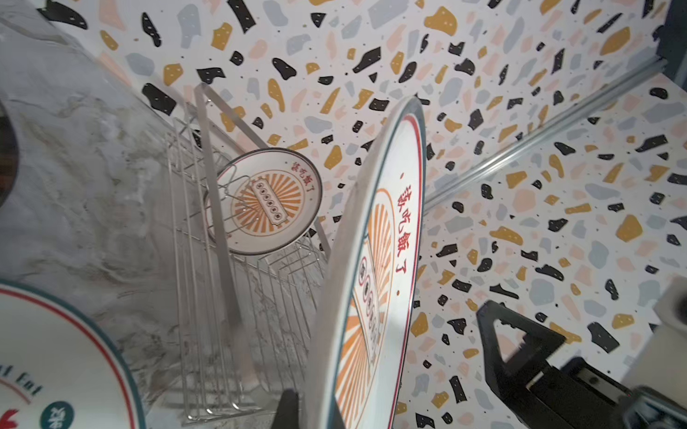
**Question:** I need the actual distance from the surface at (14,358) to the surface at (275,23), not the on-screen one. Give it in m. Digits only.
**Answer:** 0.503

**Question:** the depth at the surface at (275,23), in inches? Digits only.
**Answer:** 19.6

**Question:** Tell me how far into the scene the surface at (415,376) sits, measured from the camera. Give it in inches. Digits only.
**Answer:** 30.7

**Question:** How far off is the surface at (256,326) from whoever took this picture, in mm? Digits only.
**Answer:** 429

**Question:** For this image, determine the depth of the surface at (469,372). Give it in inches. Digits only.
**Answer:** 29.3

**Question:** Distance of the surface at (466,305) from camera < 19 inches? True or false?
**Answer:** False.

